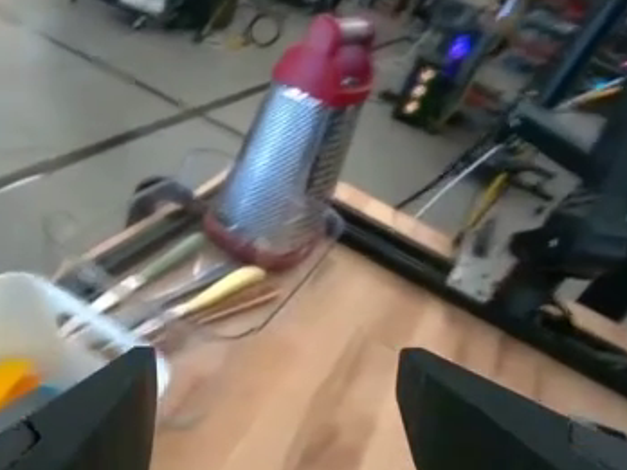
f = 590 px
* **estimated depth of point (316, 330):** 58 cm
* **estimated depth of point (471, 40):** 442 cm
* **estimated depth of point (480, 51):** 437 cm
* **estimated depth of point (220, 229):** 63 cm
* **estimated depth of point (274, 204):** 59 cm
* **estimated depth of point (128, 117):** 290 cm
